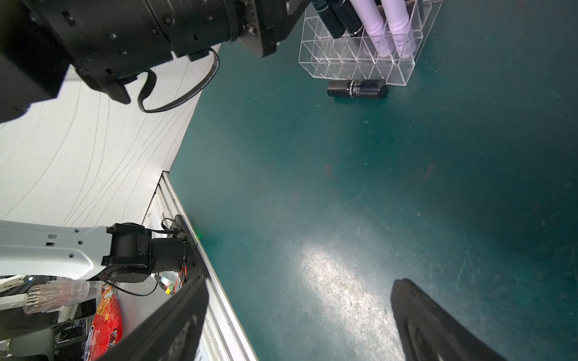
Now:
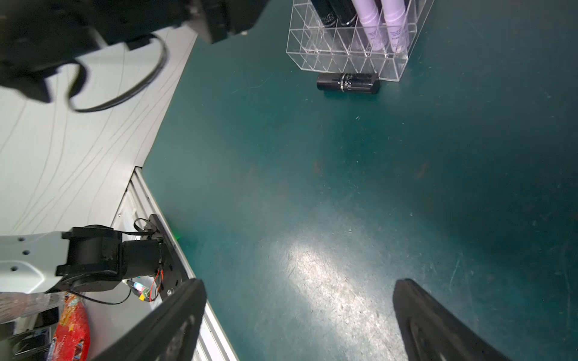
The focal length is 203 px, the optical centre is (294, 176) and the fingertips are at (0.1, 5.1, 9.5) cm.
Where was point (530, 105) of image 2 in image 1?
[537, 105]
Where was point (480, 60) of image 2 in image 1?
[487, 62]
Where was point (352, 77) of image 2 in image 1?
[361, 83]
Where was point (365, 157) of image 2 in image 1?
[374, 160]
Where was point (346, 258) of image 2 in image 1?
[355, 257]
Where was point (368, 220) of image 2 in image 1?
[377, 220]
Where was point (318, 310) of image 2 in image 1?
[328, 307]
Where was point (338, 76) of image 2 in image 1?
[347, 82]
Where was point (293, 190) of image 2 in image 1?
[305, 191]
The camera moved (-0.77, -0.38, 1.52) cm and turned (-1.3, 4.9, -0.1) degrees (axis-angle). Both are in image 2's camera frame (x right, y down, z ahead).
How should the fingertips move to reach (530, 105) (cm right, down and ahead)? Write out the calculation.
In image 1: (537, 105)
Lens distortion: small
Corrected for the turn = (537, 105) rotated by (1.3, -4.9, 0.1) degrees = (500, 107)
Shift in x = 500 - 530 = -30 px
Pixels from centre = 500 - 294 = 206 px
Depth = (focal length · move right - pixels from centre · move ahead) / shift = (203 · (-0.77) - 206 · 1.52) / (-30) = (-156.31 - 313.12) / (-30) = -469.43 / (-30) = 15.6 cm
Right of the camera ≈ 18.2 cm
Down from the camera ≈ -5.1 cm
Offset = (right, down, depth) - fingertips = (18.2, -5.1, 15.6) - (0.1, 5.1, 9.5) = (18.1, -10.2, 6.1) cm
Between the fingers? no
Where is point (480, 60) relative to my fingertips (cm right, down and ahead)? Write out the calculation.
In image 1: (487, 62)
Lens distortion: small
Corrected for the turn = (487, 62) rotated by (1.3, -4.9, 0.1) degrees = (459, 65)
Shift in x = 459 - 480 = -21 px
Pixels from centre = 459 - 294 = 165 px
Depth = (focal length · move right - pixels from centre · move ahead) / shift = (203 · (-0.77) - 165 · 1.52) / (-21) = (-156.31 - 250.8) / (-21) = -407.11 / (-21) = 19.4 cm
Right of the camera ≈ 17.9 cm
Down from the camera ≈ -10.4 cm
Offset = (right, down, depth) - fingertips = (17.9, -10.4, 19.4) - (0.1, 5.1, 9.5) = (17.8, -15.5, 9.9) cm
Between the fingers? no
